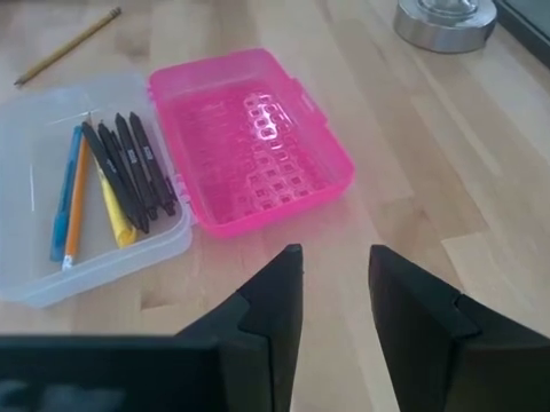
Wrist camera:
Q: How much more must the gripper move forward for its fingers to be level with the bright pink dotted hinged lid near x=260, y=158? I need it in cm.
A: 24.5 centimeters
Q: How far across, left or right, is the bright pink dotted hinged lid near x=260, y=158 from the jaws? I need it in cm.
A: Left by 4.9 centimeters
